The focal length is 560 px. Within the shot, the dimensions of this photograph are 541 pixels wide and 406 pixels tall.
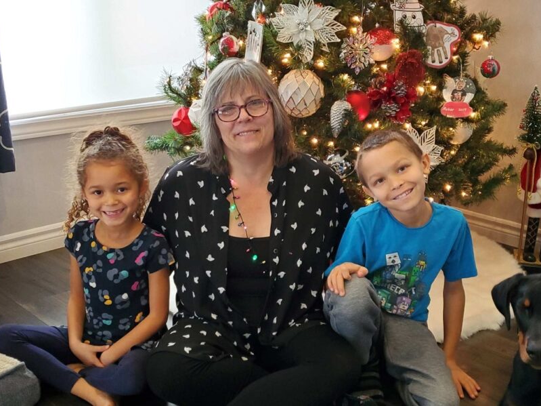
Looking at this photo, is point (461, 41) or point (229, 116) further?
point (461, 41)

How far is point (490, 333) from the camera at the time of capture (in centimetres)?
193

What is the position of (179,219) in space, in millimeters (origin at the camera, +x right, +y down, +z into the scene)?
(-255, 48, 1591)

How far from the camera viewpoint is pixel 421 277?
1531 mm

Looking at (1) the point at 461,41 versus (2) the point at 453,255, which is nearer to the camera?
(2) the point at 453,255

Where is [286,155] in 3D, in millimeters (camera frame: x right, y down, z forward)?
(44, -134, 1578)

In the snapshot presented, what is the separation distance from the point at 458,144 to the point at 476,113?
14 cm

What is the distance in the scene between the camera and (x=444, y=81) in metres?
2.15

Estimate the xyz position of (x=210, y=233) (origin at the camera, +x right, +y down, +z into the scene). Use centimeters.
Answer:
(-16, 8, 154)

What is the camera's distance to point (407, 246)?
4.96 feet

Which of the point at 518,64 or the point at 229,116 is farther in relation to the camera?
the point at 518,64

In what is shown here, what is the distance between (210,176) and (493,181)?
130 cm

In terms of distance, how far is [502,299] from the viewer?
1.38 metres

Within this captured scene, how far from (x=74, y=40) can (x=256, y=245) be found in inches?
76.3

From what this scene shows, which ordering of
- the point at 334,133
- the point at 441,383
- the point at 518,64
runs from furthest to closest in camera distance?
the point at 518,64 > the point at 334,133 > the point at 441,383

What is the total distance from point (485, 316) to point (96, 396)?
1.33 metres

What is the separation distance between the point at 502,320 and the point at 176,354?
1.22 meters

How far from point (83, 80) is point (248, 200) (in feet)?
5.83

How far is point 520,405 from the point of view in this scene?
1.37 metres

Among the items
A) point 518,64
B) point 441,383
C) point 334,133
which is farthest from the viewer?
point 518,64

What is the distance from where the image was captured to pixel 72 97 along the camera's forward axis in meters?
2.92

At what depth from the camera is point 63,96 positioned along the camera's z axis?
288 centimetres

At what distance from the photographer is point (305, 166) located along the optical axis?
5.27ft
